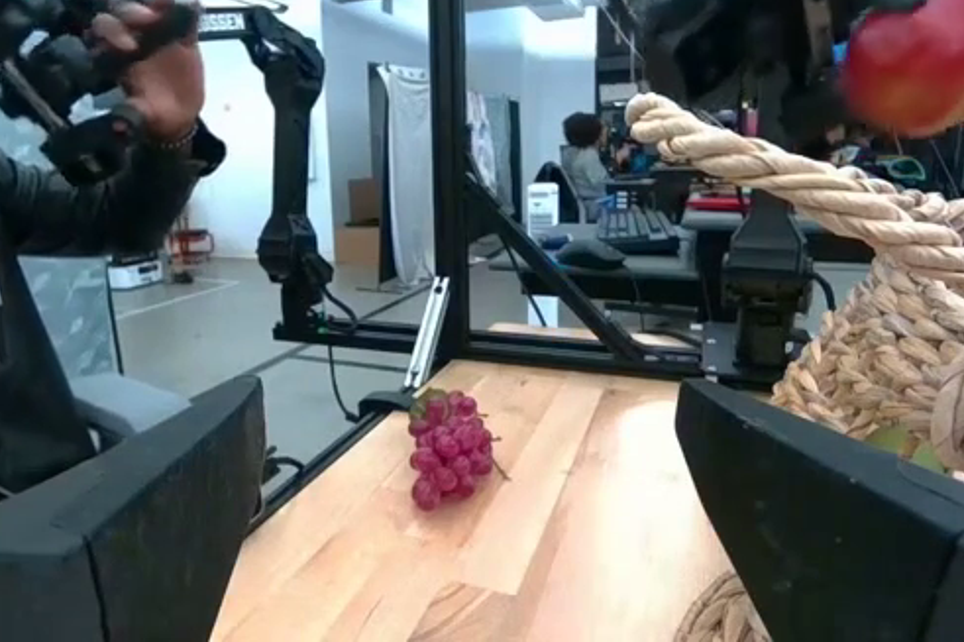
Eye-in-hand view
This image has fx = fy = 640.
> Determine the lateral and vertical displacement of the end effector required to align it with the glossy red apple at (939, 59) in the gripper frame. Round it.
Roughly 21 cm right and 6 cm up.
> How far must I translate sideways so my jaws align with the basket at (925, 360)? Round it.
For the basket at (925, 360): 14 cm right.
> What distance along the pointing axis separates the jaws from the glossy red apple at (939, 59)? Round it.
19 cm forward.
